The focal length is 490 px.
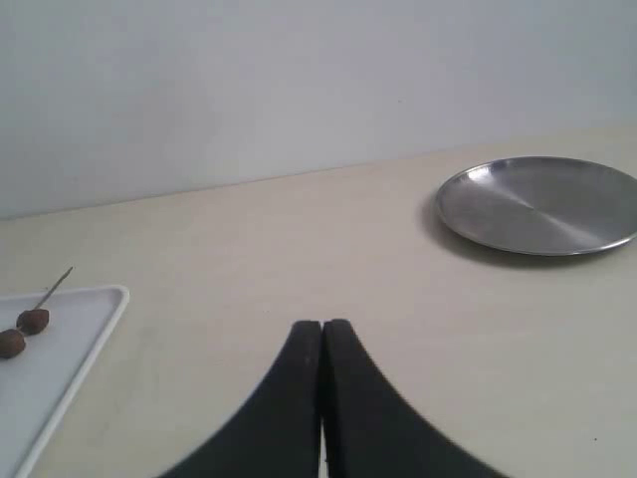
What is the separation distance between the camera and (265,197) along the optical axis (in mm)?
659

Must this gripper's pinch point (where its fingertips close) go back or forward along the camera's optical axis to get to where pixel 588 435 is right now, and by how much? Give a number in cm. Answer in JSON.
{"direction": "forward", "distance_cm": 18.0}

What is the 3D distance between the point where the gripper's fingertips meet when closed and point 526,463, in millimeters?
236

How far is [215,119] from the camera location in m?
0.672

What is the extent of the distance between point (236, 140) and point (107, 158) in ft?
0.600

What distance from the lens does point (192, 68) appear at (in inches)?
25.00

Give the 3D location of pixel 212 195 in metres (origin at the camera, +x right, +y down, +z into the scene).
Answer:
(-0.148, -0.033, 0.690)

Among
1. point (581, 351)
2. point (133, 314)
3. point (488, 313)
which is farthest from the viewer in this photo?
point (133, 314)

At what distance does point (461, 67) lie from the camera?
0.649m

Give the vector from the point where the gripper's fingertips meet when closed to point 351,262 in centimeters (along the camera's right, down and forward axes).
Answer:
(3.3, 0.9, 37.2)

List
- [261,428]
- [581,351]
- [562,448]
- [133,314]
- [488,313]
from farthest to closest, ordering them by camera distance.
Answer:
[133,314] > [488,313] > [581,351] > [562,448] > [261,428]

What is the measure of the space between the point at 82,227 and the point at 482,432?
21.87 inches

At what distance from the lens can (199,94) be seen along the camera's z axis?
2.143 feet

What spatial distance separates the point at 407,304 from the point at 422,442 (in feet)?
1.197

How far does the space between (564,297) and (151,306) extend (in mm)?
371

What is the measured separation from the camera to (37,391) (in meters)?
0.398

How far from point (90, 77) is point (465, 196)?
493 mm

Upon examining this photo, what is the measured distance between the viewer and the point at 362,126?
687mm

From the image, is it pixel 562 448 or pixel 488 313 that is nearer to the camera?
pixel 562 448

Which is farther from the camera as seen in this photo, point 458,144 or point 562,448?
point 458,144

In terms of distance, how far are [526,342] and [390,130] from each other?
39.1 cm

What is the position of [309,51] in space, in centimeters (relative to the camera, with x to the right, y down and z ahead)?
(-1.1, -21.5, 63.0)

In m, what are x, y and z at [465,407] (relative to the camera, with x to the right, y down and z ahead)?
(0.098, 0.125, 0.329)

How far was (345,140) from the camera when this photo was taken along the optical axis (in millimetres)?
696

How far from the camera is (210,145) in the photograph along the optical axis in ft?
2.268

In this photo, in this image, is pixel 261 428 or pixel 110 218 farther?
pixel 110 218

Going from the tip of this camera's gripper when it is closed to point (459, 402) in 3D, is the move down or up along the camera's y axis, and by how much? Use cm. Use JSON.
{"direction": "down", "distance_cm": 8.9}
